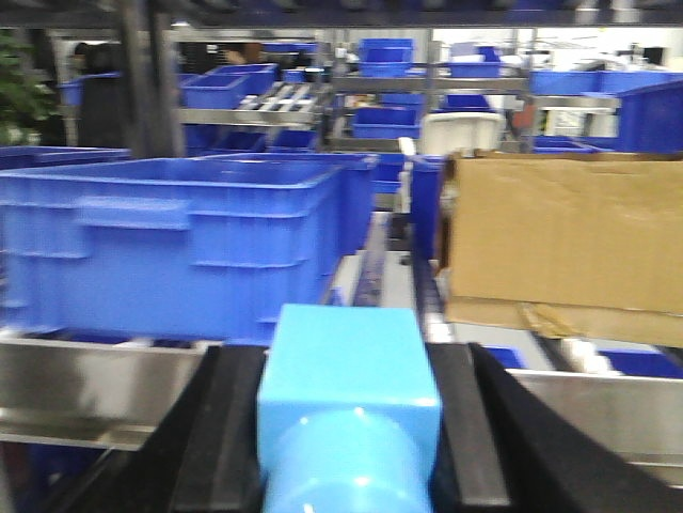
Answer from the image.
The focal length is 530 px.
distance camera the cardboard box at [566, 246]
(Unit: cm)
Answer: I'd say 52.5 centimetres.
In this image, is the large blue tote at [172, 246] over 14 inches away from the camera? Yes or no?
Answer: Yes
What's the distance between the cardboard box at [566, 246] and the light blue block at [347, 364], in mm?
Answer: Looks like 482 millimetres.
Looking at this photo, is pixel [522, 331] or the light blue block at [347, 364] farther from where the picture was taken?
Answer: Pixel [522, 331].
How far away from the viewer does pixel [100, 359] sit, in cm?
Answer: It's roughly 49.1 centimetres from the lens.
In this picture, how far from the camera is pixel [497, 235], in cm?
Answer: It's 53.7 centimetres away.
